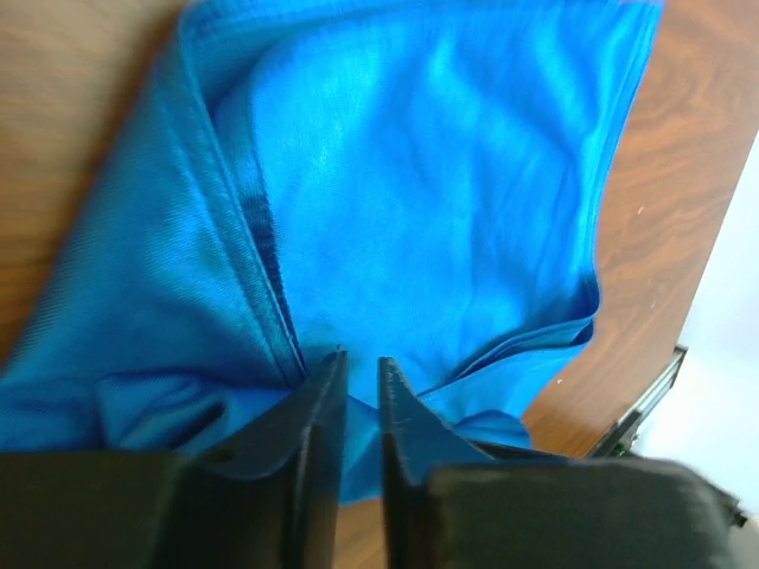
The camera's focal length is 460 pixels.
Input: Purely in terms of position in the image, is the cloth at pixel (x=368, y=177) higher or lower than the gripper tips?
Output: Higher
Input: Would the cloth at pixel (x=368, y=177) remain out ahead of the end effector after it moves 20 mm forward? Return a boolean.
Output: True
